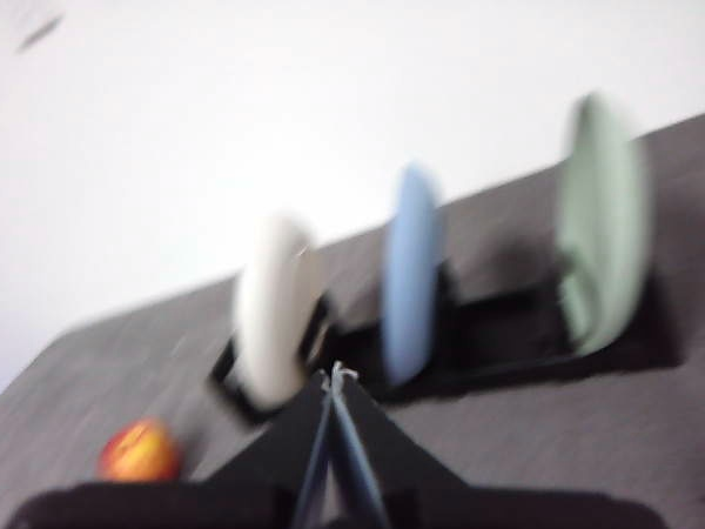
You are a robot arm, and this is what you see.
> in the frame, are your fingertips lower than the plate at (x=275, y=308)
yes
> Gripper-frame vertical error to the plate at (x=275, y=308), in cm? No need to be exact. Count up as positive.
-11
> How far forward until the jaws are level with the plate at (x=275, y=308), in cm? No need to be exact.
29
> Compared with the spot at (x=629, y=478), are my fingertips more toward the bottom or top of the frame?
top
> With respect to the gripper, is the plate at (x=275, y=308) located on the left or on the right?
left
